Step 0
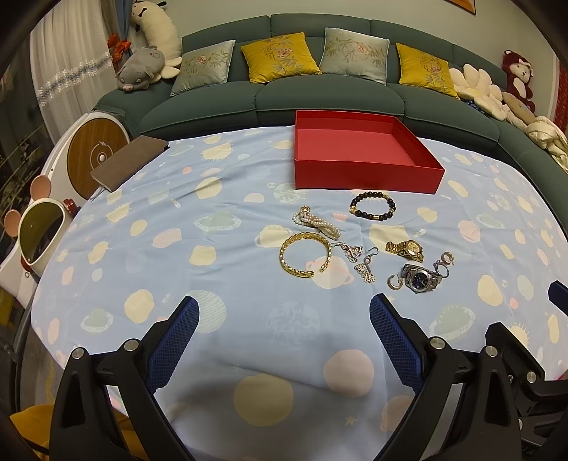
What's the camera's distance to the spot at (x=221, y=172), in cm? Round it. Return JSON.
{"value_cm": 37}
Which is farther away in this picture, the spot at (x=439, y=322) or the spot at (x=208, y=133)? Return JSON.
{"value": "spot at (x=208, y=133)"}
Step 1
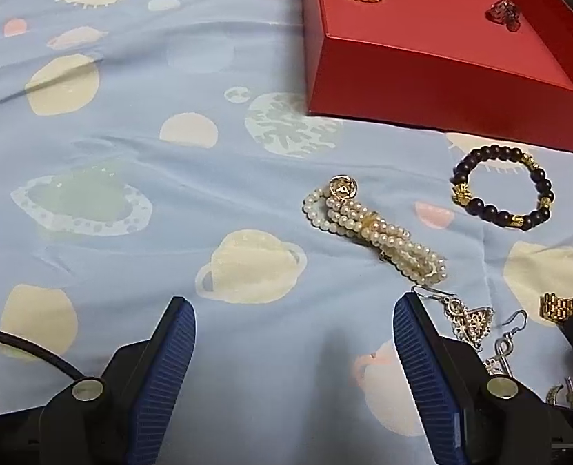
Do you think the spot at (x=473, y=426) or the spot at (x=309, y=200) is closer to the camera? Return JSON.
{"value": "spot at (x=473, y=426)"}
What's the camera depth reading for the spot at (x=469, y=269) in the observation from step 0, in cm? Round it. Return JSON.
{"value_cm": 21}
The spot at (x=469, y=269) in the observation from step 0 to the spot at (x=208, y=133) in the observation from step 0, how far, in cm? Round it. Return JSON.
{"value_cm": 116}
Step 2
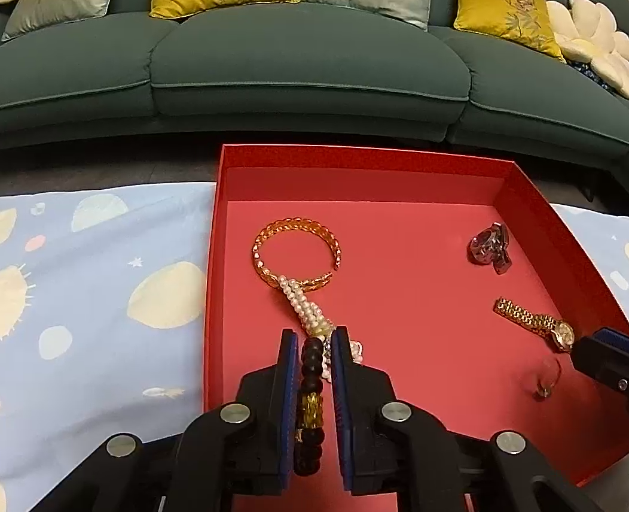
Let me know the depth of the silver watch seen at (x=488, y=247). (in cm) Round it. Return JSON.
{"value_cm": 24}
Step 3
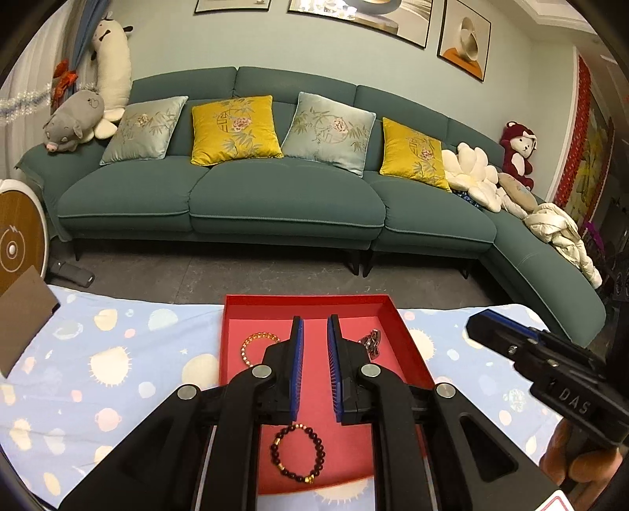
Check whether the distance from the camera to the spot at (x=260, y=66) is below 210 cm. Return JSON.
{"value": true}
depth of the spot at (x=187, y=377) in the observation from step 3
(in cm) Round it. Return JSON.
{"value_cm": 24}
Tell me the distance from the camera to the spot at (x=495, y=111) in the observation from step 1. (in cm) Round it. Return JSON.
{"value_cm": 21}
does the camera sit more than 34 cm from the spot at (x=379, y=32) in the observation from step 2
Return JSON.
{"value": true}
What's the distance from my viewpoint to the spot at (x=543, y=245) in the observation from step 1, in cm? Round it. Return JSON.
{"value_cm": 19}
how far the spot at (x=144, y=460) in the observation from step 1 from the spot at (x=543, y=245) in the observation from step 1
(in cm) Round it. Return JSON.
{"value_cm": 20}
